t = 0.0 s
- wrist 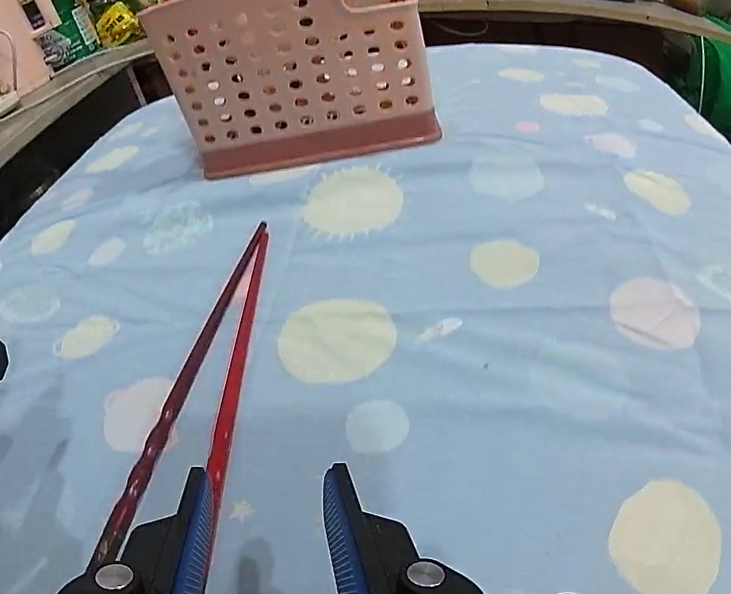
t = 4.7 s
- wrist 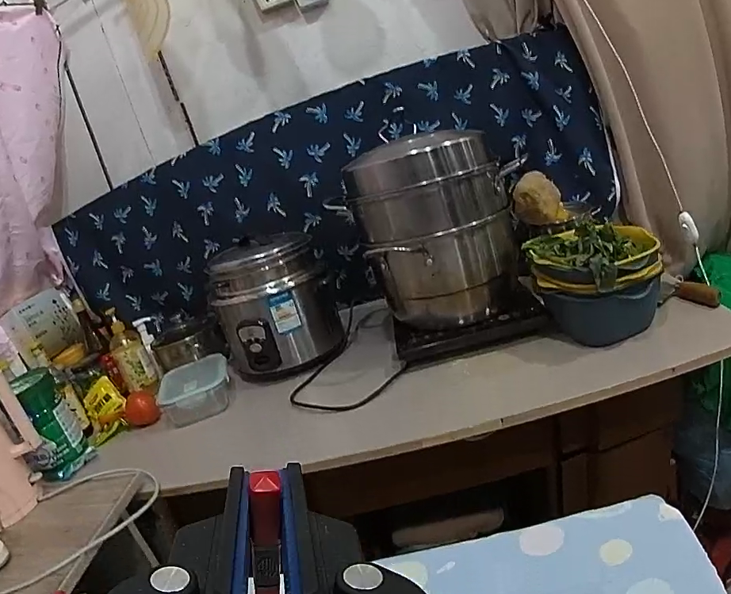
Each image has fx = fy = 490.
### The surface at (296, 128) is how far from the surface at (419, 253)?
~493 mm

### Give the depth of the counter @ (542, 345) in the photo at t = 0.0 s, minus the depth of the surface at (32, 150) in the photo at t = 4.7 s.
-842 mm

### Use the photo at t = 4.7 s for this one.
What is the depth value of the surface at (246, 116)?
~1192 mm

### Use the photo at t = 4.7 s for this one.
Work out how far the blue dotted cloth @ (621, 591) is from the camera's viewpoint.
~345 mm

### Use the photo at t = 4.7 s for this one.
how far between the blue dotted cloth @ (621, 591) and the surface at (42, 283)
~1392 mm

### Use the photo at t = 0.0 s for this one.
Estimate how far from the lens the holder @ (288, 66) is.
~307 mm

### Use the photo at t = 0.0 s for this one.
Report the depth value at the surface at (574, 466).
~157 mm

